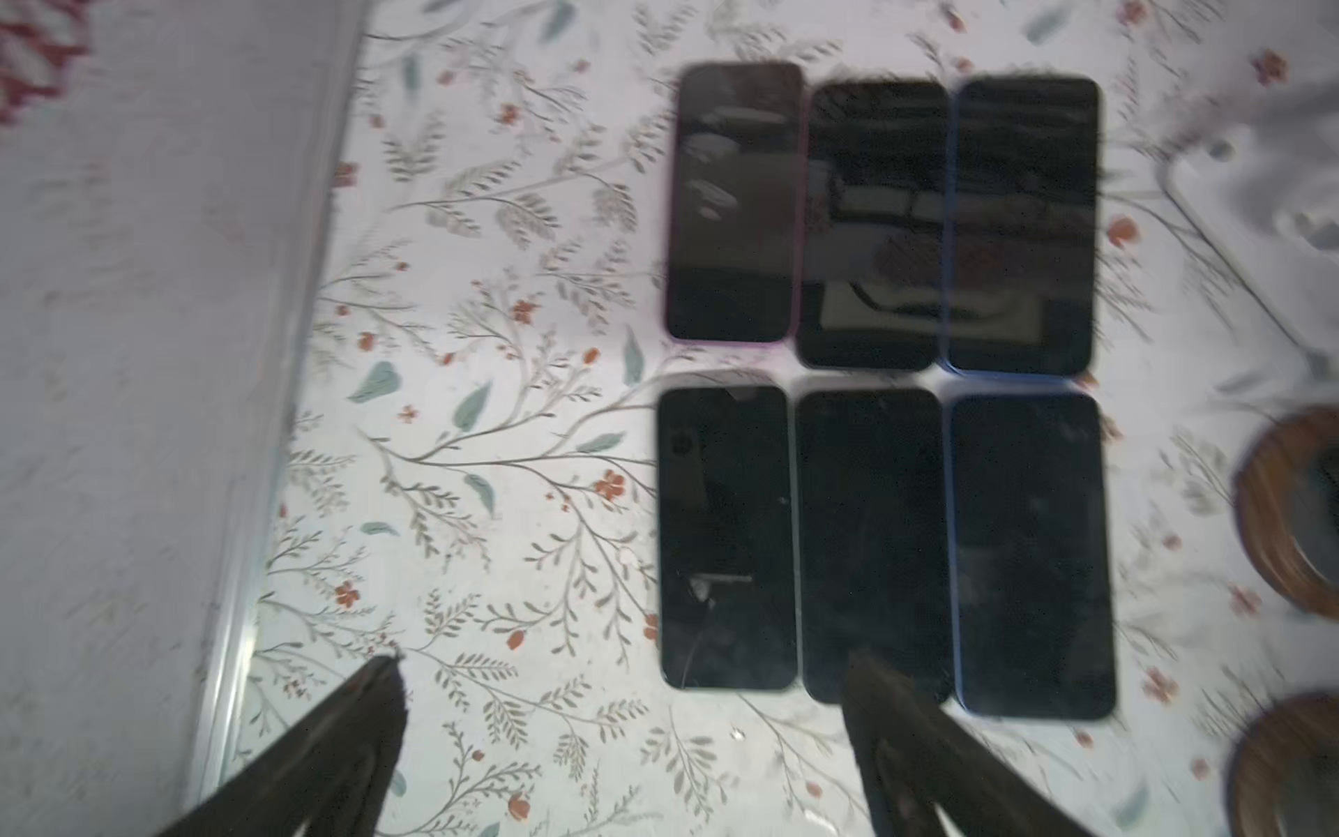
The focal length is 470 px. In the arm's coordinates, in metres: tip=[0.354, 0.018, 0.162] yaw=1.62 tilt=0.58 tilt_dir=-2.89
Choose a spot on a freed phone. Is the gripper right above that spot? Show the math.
Freed phone: pixel (1025, 123)
Spot straight below the gripper: (663, 547)
Error right in the image ≈ 0.192 m
Error up in the image ≈ 0.204 m
Image right, in the arm's axes = (cos(yaw), sin(yaw)) = (cos(1.62), sin(1.62)) = (-0.049, 0.999)
Image up, in the arm's axes = (-sin(yaw), cos(yaw)) = (-0.999, -0.049)
Move = error right · image right + error up · image up = 0.192 · (-0.049, 0.999) + 0.204 · (-0.999, -0.049) = (-0.213, 0.182) m
Target = tip + move = (0.354, 0.018) + (-0.213, 0.182) = (0.141, 0.200) m
Distance to move = √((-0.213)² + 0.182²) = 0.280 m
Lined up (within 0.02 m)? 0.280 ≥ 0.02, so no
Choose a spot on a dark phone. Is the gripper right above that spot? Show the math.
Dark phone: pixel (1025, 443)
Spot straight below the gripper: (663, 547)
Error right in the image ≈ 0.180 m
Error up in the image ≈ 0.049 m
Image right, in the arm's axes = (cos(yaw), sin(yaw)) = (cos(1.62), sin(1.62)) = (-0.049, 0.999)
Image up, in the arm's axes = (-sin(yaw), cos(yaw)) = (-0.999, -0.049)
Move = error right · image right + error up · image up = 0.180 · (-0.049, 0.999) + 0.049 · (-0.999, -0.049) = (-0.058, 0.177) m
Target = tip + move = (0.354, 0.018) + (-0.058, 0.177) = (0.296, 0.195) m
Distance to move = √((-0.058)² + 0.177²) = 0.186 m
Lined up (within 0.02 m)? 0.186 ≥ 0.02, so no
